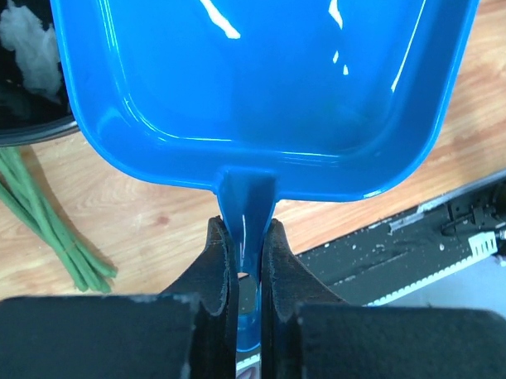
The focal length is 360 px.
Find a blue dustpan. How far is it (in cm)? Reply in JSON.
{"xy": [259, 89], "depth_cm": 12.5}
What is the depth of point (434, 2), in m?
0.10
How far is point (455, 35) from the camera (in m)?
0.10
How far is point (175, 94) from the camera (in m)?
0.13
